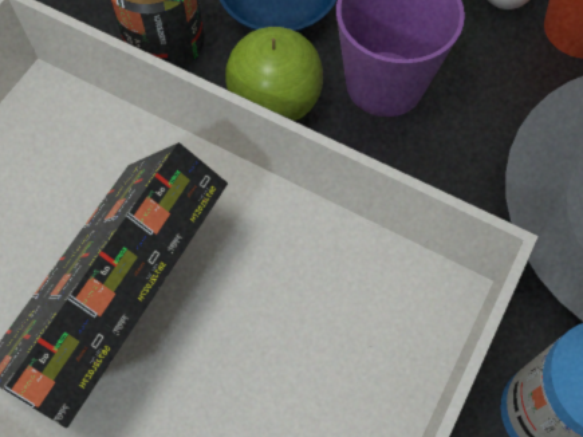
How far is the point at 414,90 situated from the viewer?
52.9cm

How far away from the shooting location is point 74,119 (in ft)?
1.838

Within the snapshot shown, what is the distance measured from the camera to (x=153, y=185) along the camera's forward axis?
1.405 ft

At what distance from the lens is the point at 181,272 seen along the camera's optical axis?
509mm

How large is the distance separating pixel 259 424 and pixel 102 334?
0.123 meters

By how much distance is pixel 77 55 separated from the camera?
0.543m

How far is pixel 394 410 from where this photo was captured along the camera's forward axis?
1.546 feet

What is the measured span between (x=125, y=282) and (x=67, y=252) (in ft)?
0.279

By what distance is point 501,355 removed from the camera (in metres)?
0.490

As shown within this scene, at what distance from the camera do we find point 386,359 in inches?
19.09

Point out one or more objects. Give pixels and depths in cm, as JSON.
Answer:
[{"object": "box", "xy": [103, 283], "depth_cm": 40.9}]

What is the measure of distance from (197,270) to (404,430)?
17.3 cm

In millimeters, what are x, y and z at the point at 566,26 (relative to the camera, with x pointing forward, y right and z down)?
(565, 209, -147)

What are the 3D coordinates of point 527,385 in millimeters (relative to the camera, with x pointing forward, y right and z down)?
(424, 134, 95)
